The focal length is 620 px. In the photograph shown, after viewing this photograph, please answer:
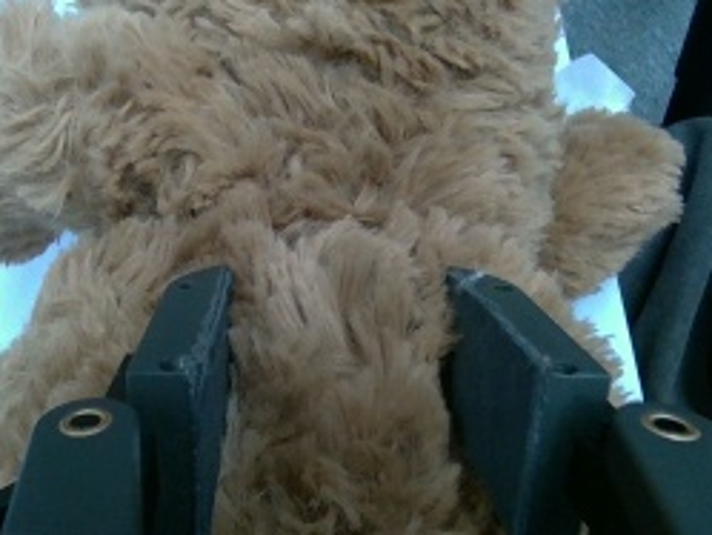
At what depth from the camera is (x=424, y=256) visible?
10.4 centimetres

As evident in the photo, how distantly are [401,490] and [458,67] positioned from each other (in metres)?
0.089

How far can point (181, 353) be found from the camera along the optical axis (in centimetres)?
7.2

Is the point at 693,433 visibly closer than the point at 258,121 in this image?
Yes

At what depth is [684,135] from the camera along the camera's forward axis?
0.381 metres

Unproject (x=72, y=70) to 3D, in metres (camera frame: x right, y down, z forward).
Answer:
(-0.059, -0.041, 0.123)

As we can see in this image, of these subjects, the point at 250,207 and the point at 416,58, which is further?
the point at 416,58

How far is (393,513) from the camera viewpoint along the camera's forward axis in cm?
8.6

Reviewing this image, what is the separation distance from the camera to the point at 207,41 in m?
0.135

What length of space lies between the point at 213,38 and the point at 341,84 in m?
0.031

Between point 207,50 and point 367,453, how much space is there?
9.3 cm

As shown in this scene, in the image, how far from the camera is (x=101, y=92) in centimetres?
11.9

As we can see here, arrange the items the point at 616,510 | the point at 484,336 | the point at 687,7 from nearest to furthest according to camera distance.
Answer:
1. the point at 616,510
2. the point at 484,336
3. the point at 687,7

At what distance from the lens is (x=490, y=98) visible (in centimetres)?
13.5

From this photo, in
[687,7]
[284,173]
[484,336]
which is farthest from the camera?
[687,7]

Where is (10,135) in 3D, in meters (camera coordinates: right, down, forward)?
(-0.071, -0.027, 0.121)

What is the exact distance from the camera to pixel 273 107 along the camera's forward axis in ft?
0.408

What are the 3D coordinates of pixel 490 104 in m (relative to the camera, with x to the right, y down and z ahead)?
(0.028, -0.034, 0.135)

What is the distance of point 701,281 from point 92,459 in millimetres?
322

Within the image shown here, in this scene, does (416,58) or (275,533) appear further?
(416,58)

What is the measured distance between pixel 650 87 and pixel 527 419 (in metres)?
1.181

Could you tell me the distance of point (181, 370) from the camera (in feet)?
0.227

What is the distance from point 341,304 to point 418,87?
5.7 cm
